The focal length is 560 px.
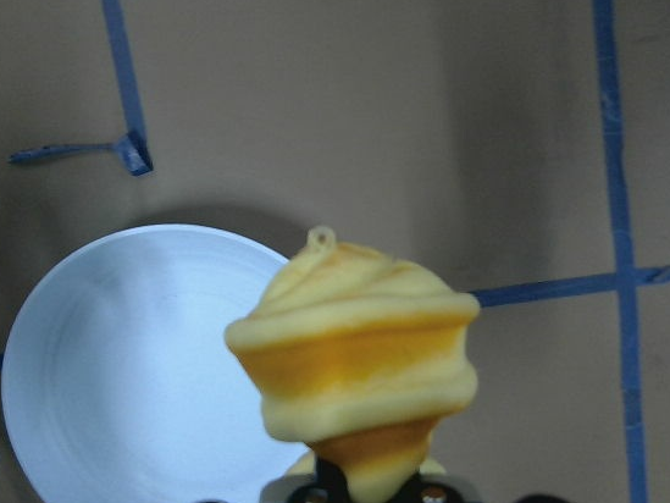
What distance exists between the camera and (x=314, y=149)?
0.29 metres

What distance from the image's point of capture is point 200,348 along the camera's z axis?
31.6 centimetres

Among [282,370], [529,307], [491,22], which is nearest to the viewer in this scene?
[282,370]

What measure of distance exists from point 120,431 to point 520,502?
0.27 metres

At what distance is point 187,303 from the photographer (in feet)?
1.02

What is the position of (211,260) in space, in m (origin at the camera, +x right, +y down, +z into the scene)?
(-0.066, 0.005, 0.301)

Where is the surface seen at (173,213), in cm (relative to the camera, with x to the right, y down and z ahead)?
(-8.8, -2.1, 30.4)

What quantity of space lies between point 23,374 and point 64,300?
4.7cm

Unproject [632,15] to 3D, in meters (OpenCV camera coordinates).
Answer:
(0.147, -0.116, 0.278)

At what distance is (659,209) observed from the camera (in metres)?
0.30

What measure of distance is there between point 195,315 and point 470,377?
21.2cm

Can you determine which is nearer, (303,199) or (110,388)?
(303,199)

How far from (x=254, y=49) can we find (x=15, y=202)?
155mm

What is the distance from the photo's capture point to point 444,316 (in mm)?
125

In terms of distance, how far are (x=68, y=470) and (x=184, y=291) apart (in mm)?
124

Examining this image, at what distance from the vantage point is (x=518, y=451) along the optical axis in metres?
0.33

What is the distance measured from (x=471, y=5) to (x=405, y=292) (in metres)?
0.21

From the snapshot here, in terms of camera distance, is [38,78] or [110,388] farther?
[110,388]

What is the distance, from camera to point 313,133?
0.961 feet

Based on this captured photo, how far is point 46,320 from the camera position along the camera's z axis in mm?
296

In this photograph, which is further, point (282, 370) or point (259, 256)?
point (259, 256)

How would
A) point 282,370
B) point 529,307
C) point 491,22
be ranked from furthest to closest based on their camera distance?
point 529,307, point 491,22, point 282,370

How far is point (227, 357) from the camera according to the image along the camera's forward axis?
0.32 metres
